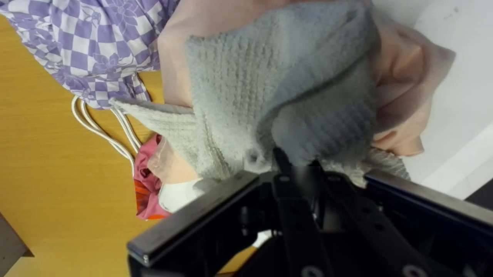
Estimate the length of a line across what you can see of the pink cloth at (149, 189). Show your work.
True size ≈ 12.2 cm
Edges: (145, 143), (153, 218)
Apparent size = √((153 − 145)² + (218 − 143)²) = 75 px
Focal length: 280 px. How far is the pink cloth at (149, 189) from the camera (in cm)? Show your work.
Depth = focal length × true size / apparent size = 280 × 12.2 / 75 = 45.5 cm
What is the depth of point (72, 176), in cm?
53.4
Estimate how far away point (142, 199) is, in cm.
48.0
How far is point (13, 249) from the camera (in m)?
0.655
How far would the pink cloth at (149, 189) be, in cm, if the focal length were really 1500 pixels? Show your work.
Depth = focal length × true size / apparent size = 1500 × 12.2 / 75 = 244.0 cm
